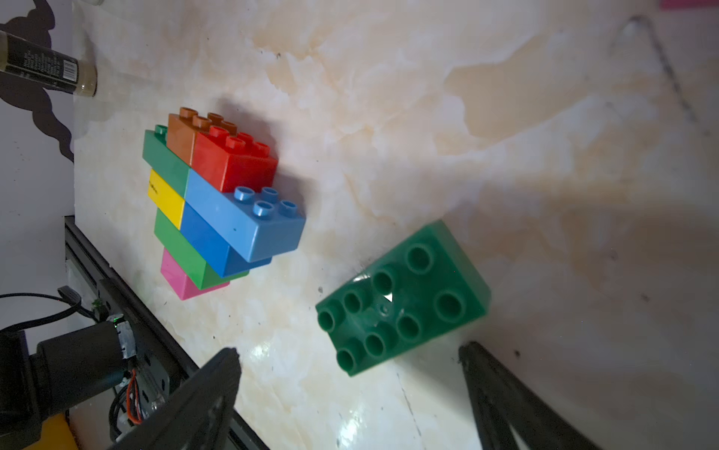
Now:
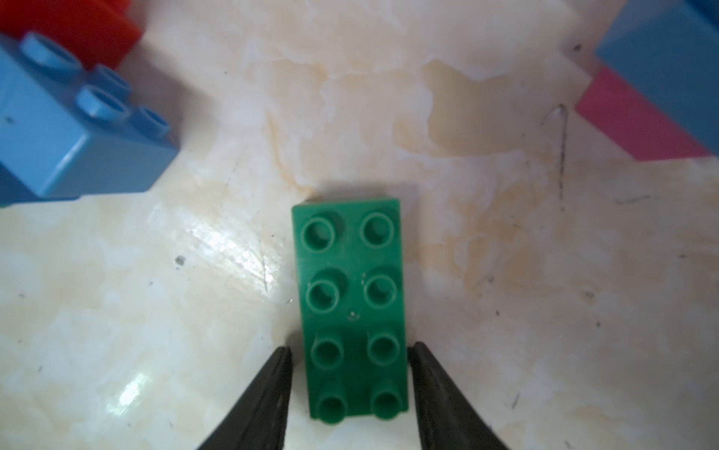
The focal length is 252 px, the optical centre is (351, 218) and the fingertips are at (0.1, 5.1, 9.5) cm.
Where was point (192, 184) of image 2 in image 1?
[316, 237]
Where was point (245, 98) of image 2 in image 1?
[330, 171]
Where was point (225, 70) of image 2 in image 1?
[316, 160]
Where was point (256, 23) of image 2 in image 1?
[325, 123]
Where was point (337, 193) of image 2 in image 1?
[405, 212]
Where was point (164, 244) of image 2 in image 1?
[310, 280]
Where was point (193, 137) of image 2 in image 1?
[310, 208]
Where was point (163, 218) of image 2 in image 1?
[307, 264]
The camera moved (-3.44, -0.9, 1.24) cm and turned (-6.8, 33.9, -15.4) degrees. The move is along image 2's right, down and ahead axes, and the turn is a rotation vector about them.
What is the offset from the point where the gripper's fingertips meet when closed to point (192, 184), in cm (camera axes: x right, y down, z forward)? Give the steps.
Same point in image 1: (316, 237)
Lens distortion: small
With the camera's turn undone = (316, 237) rotated by (6.8, -33.9, 15.4) degrees = (127, 169)
Disparity in x = 127 − 192 = -65 px
Pixels from centre = 127 − 351 = -224 px
Depth = (focal length × move right − pixels from centre × move ahead) / disparity = (252 × (-3.44) − (-224) × 1.24) / (-65) = (-866.88 − (-277.76)) / (-65) = -589.12 / (-65) = 9.1 cm
Right of the camera = (x − centre x) × depth / focal length = (192 − 351) × 9.1 / 252 = -5.7 cm
Down from the camera = (y − centre y) × depth / focal length = (184 − 218) × 9.1 / 252 = -1.2 cm
Offset = (right, down, depth) − fingertips = (-5.7, -1.2, 9.1) − (0.1, 5.1, 9.5) = (-5.8, -6.3, -0.4) cm
Would the fingertips close on that exact spot? no
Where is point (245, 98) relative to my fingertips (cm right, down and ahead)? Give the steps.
Same point in image 1: (330, 171)
Lens distortion: small
With the camera's turn undone = (330, 171) rotated by (6.8, -33.9, 15.4) degrees = (172, 93)
Disparity in x = 172 − 245 = -73 px
Pixels from centre = 172 − 351 = -179 px
Depth = (focal length × move right − pixels from centre × move ahead) / disparity = (252 × (-3.44) − (-179) × 1.24) / (-73) = (-866.88 − (-221.96)) / (-73) = -644.92 / (-73) = 8.8 cm
Right of the camera ≈ -3.7 cm
Down from the camera ≈ -3.9 cm
Offset = (right, down, depth) − fingertips = (-3.7, -3.9, 8.8) − (0.1, 5.1, 9.5) = (-3.8, -9.0, -0.7) cm
Would the fingertips close on that exact spot? no
